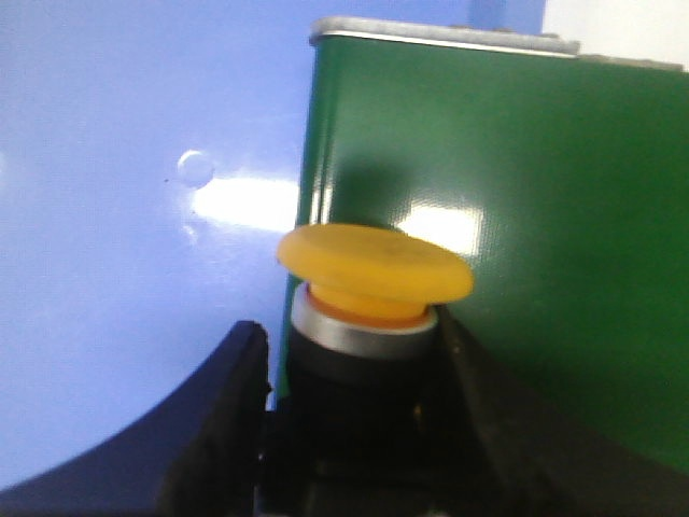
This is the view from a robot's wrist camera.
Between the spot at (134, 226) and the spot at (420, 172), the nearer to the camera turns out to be the spot at (420, 172).
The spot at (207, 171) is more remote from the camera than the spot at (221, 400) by 14.6 centimeters.
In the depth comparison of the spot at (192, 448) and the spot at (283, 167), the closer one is the spot at (192, 448).
